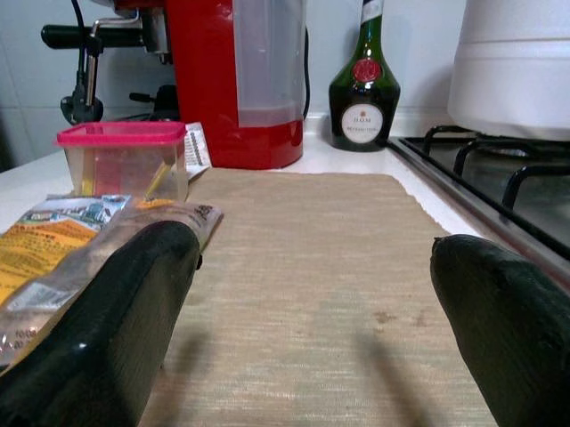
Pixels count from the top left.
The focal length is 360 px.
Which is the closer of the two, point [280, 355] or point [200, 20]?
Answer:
point [280, 355]
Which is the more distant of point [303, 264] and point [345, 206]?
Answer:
point [345, 206]
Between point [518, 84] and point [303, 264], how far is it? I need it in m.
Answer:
about 0.312 m
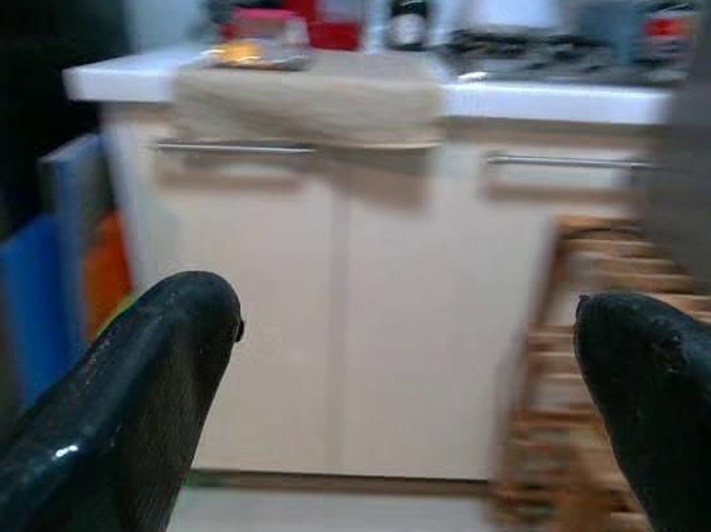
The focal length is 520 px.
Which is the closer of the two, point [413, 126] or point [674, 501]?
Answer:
point [674, 501]
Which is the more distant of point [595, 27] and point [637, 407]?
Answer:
point [595, 27]
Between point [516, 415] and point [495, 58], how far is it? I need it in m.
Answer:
about 0.548 m
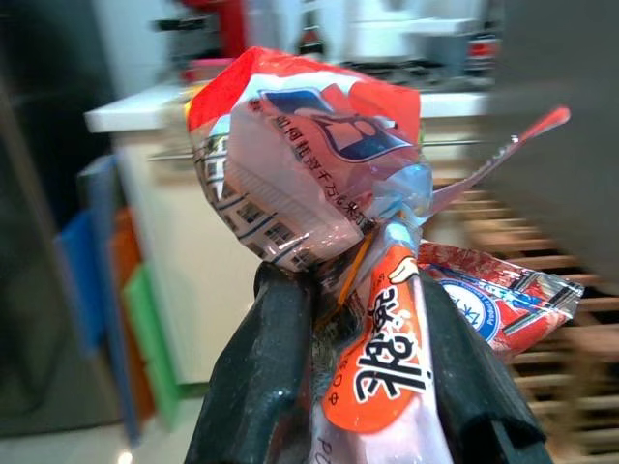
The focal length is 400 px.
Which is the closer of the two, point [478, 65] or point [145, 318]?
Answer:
point [145, 318]
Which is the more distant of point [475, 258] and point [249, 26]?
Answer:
point [249, 26]
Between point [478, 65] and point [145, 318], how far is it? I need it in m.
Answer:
about 0.999 m
